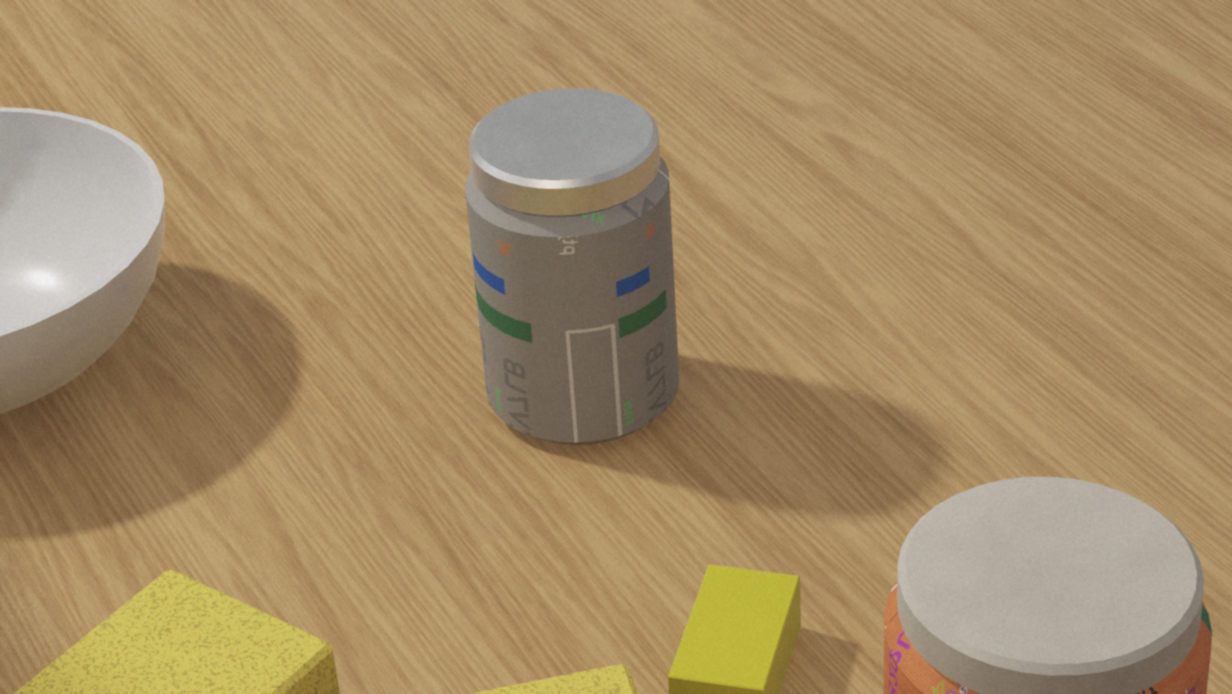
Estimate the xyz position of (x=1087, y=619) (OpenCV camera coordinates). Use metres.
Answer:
(0.120, 0.069, 0.655)

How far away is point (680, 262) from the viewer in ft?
3.45

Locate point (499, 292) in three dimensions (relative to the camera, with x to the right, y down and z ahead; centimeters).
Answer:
(-4.2, -1.9, 92.0)

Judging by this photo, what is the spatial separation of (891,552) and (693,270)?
19.3 cm

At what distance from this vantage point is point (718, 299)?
3.370 ft

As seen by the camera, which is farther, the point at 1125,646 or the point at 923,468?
the point at 923,468

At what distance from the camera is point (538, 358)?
92.7cm

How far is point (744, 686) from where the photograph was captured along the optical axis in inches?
31.91

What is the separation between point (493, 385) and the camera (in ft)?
3.13

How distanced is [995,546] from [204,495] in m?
0.36

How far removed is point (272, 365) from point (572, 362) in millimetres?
144

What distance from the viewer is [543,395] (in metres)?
0.94

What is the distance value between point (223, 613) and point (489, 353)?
0.538 feet

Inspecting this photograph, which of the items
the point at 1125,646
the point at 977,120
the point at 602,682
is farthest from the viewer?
the point at 977,120

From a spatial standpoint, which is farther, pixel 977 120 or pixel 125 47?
pixel 125 47

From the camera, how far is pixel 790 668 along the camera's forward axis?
850 mm

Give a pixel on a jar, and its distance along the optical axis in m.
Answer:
(573, 265), 0.901 m

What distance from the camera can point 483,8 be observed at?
1.24 metres
